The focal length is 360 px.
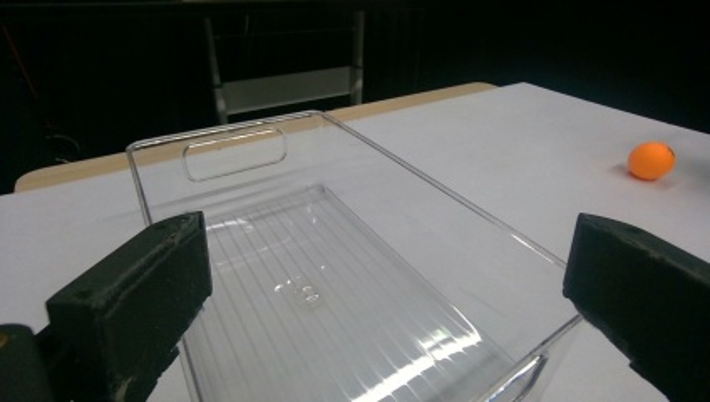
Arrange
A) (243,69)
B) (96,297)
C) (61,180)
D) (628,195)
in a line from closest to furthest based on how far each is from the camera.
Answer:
(96,297) < (628,195) < (61,180) < (243,69)

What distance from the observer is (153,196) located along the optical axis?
293 millimetres

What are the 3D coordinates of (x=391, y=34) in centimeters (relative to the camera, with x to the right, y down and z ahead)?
(19.9, -92.9, 201.7)

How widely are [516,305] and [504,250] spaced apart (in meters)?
0.038

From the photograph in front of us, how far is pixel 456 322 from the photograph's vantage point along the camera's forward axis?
23.7 cm

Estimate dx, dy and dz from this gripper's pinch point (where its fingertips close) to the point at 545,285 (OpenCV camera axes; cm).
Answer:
(9.2, 3.8, 8.0)

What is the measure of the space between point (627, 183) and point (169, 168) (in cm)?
46.1

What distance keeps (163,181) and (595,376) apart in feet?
1.061

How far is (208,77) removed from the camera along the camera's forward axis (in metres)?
1.584

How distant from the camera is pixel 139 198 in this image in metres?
0.207

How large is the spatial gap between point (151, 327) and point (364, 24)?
2.145 meters

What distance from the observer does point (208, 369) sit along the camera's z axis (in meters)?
0.205

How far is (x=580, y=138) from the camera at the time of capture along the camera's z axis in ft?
1.644

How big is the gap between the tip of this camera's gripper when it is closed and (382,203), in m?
0.194

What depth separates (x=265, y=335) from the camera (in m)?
0.224

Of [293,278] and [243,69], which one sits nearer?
[293,278]

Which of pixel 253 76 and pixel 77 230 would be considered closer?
pixel 77 230

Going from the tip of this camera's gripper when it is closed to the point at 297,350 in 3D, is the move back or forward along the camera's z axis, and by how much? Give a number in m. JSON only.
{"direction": "forward", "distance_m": 0.102}

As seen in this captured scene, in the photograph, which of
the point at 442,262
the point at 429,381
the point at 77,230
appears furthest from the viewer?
the point at 77,230

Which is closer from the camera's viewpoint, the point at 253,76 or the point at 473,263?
the point at 473,263

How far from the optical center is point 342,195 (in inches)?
13.91

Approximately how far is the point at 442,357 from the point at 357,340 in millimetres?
52

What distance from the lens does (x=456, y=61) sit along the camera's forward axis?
154.4 cm

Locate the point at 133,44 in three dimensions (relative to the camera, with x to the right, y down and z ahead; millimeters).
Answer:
(-752, -532, 1221)

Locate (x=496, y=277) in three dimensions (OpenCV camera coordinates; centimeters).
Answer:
(8.7, 4.7, 22.3)

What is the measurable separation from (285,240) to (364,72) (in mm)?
1998

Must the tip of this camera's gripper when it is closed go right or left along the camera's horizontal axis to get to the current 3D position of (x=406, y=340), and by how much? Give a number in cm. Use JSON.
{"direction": "right", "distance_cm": 2.2}
